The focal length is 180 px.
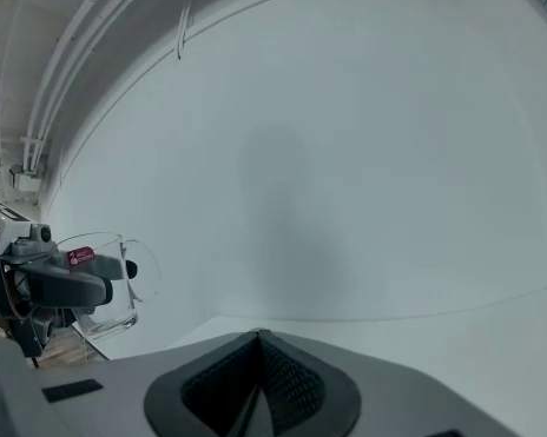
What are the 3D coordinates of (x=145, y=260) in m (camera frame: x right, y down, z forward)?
(-0.582, 0.181, 0.680)

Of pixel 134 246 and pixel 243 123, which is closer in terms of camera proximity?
pixel 243 123

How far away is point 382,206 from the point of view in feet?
1.372

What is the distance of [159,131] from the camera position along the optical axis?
685 mm

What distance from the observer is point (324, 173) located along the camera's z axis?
0.467 m

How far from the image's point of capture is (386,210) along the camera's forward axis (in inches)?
16.35

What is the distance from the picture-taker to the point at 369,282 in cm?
41.8

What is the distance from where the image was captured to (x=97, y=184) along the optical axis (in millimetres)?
895

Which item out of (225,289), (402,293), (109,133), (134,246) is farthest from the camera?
(109,133)

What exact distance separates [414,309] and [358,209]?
308 millimetres

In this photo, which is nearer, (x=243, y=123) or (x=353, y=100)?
(x=353, y=100)

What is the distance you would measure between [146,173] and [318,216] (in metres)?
0.754

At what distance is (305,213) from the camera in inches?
18.85

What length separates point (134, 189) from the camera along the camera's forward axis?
725mm

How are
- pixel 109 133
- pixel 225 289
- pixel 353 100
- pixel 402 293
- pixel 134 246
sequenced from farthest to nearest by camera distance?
pixel 109 133 > pixel 134 246 > pixel 225 289 > pixel 353 100 > pixel 402 293

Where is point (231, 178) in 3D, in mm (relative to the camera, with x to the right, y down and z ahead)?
(-131, -129, 554)

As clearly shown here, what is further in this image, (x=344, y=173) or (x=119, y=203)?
(x=119, y=203)

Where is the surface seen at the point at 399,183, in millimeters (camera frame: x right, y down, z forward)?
(315, -95, 407)

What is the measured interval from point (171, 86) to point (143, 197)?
54.8 cm

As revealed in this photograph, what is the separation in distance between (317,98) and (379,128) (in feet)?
0.632

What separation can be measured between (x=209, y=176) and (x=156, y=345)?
893 millimetres

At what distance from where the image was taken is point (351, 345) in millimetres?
313

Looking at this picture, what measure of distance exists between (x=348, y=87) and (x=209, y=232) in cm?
62.0
